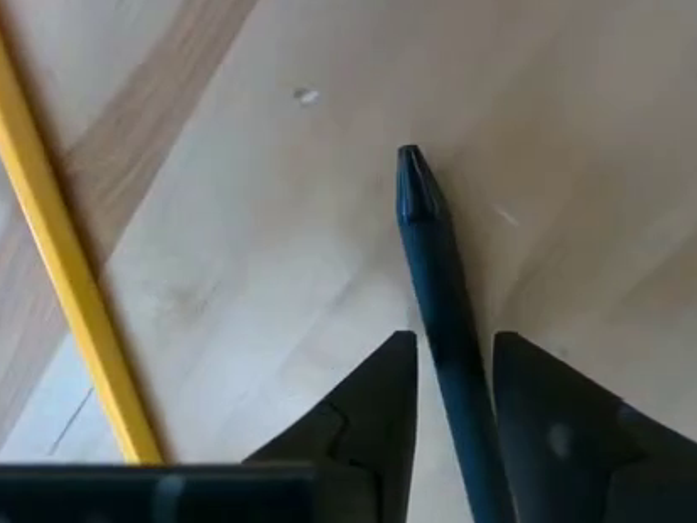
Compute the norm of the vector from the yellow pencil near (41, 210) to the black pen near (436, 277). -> 81 mm
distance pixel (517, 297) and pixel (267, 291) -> About 51 mm.
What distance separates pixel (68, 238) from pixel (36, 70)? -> Just about 34 mm.
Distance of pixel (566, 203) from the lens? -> Around 95 mm.
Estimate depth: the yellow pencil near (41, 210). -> The camera is 118 mm from the yellow pencil near (41, 210).
